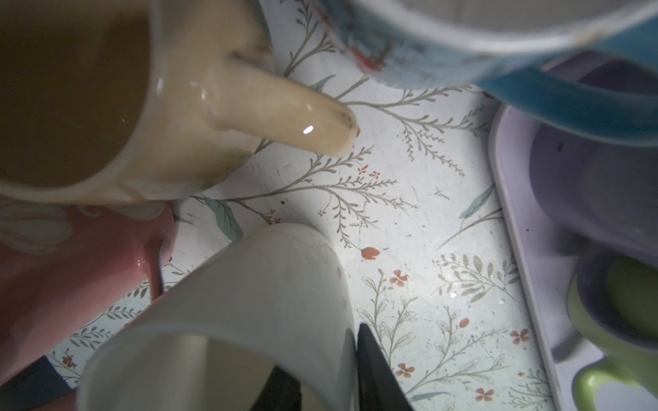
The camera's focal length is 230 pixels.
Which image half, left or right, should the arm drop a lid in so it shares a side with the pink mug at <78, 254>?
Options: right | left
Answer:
left
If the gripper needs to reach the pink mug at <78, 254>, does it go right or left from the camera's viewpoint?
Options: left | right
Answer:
left
